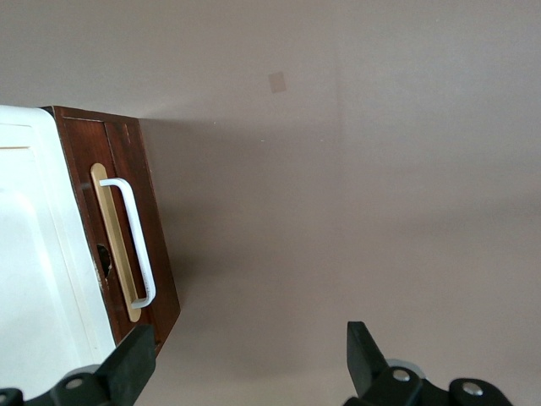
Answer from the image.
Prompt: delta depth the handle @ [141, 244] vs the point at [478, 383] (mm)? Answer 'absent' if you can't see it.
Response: 314 millimetres

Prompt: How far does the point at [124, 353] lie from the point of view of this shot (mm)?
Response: 118 millimetres

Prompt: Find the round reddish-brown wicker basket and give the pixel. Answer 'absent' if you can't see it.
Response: absent

